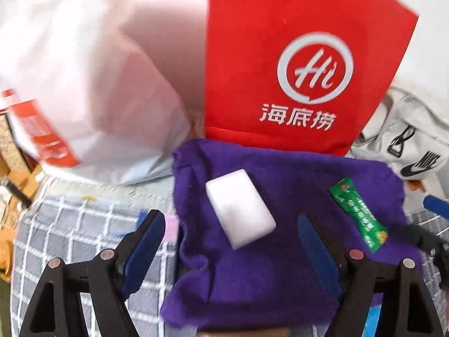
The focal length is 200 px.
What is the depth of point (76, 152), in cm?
14.5
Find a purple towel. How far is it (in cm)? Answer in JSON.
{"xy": [265, 282], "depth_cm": 19.2}
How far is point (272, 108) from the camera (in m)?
0.223
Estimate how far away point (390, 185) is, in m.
0.260
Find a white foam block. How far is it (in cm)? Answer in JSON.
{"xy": [243, 213], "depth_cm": 20.9}
